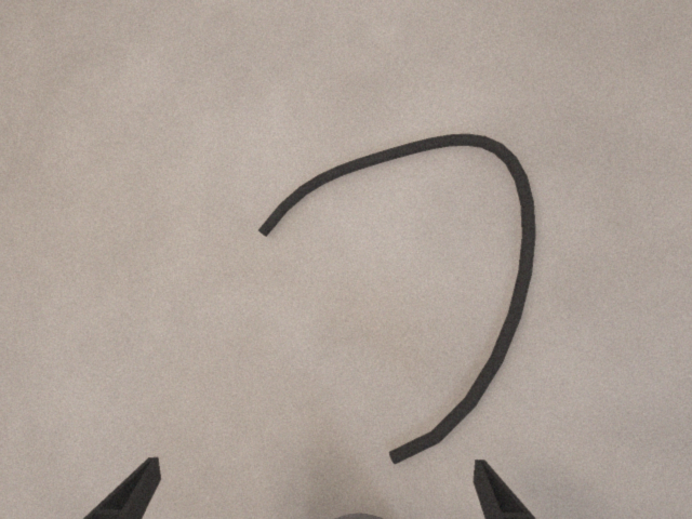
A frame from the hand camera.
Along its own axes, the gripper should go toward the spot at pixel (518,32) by 9.4 centimetres right and 15.7 centimetres up.
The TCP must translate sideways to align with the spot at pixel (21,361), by 19.1 centimetres left.
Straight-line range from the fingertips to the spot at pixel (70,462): 18.2 centimetres.
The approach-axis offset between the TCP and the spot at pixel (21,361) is 12.4 centimetres.
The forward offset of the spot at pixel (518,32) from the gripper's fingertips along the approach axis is 11.6 centimetres.
